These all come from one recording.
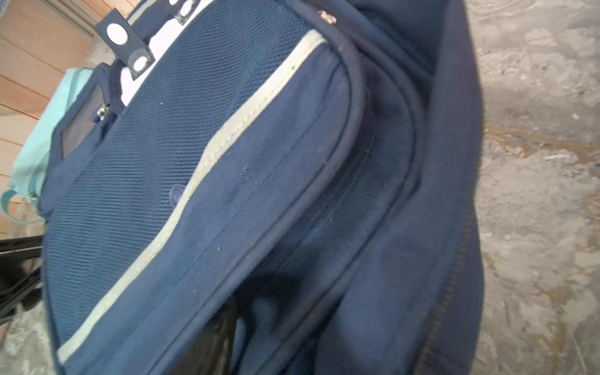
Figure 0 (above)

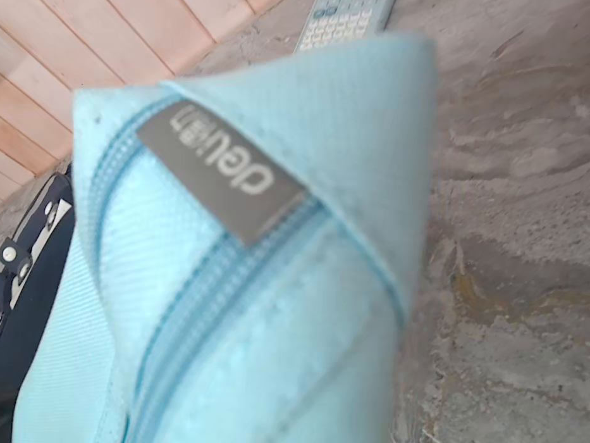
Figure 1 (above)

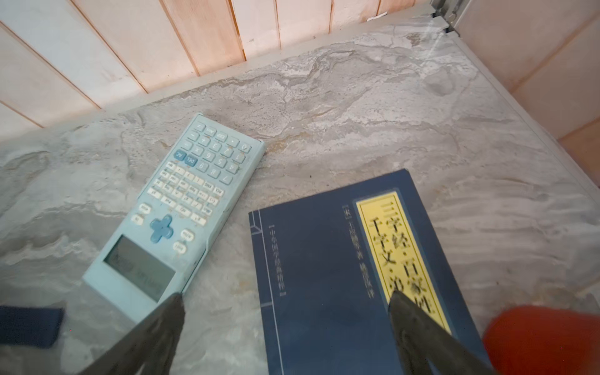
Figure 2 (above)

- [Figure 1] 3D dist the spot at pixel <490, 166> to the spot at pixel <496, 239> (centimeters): 4.8
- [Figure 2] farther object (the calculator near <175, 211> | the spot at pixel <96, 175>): spot at pixel <96, 175>
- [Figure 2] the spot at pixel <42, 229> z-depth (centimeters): 20.1
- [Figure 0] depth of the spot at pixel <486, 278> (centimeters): 11.3
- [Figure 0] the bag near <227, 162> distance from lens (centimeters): 9.5
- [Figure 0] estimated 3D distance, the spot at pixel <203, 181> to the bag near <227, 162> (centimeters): 1.6
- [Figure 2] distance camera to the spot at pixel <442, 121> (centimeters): 20.1
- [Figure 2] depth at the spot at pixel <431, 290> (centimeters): 13.7
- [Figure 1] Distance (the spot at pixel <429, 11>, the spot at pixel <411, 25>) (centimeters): 1.7
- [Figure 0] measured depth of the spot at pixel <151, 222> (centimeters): 11.4
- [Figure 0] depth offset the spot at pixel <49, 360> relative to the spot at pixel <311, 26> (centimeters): 17.2
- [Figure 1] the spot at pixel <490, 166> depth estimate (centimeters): 32.3
